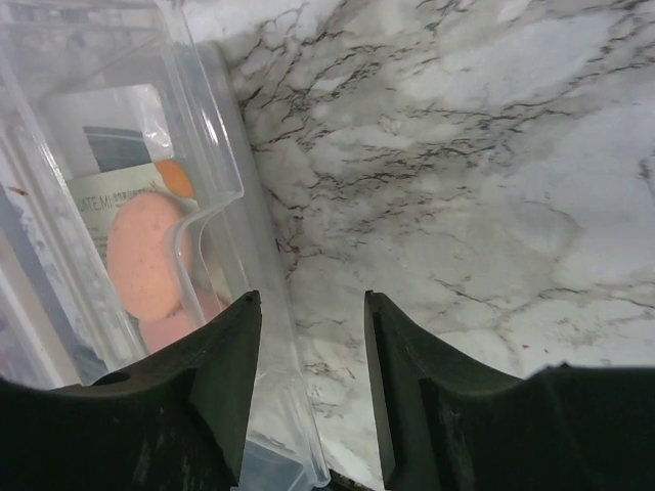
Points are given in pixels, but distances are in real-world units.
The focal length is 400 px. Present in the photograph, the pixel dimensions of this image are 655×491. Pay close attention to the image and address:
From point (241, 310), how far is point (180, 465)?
0.055 metres

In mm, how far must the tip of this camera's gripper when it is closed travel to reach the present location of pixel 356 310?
100

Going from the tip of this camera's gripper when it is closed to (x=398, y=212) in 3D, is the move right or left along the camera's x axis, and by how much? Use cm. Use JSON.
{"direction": "right", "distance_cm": 4.0}

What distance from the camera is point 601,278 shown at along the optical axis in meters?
0.158

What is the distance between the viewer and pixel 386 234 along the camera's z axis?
21.0 cm

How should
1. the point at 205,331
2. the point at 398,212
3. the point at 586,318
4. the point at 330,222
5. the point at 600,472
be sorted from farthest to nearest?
1. the point at 330,222
2. the point at 398,212
3. the point at 586,318
4. the point at 205,331
5. the point at 600,472

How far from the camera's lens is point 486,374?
72 millimetres

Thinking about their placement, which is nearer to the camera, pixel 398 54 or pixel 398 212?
pixel 398 54

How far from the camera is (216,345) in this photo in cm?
9.4

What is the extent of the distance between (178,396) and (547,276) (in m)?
0.156

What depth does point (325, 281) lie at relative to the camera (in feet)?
0.821

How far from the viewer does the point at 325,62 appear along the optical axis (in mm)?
190

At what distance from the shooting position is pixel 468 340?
207 mm

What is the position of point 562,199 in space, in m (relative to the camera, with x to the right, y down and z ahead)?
(0.090, -0.019, 0.155)

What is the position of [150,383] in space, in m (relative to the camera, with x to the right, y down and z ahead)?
(-0.031, 0.024, 0.070)

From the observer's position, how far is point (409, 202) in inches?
7.65

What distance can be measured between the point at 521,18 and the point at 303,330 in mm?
218

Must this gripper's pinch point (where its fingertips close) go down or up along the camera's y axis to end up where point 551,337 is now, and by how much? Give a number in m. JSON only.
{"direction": "down", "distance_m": 0.021}

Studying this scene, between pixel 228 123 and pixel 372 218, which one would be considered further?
pixel 228 123

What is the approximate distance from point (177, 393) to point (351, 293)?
177 millimetres

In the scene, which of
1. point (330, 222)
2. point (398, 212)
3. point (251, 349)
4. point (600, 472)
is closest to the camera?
point (600, 472)

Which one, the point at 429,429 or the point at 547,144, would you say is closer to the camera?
the point at 429,429

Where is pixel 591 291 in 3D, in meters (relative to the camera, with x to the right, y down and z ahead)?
(0.106, 0.017, 0.162)

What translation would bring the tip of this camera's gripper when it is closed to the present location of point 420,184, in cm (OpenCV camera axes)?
(4.8, -4.9, 3.9)

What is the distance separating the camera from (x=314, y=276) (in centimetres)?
25.5

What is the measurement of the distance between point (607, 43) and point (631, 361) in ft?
0.405

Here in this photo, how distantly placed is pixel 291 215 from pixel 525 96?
0.141 m
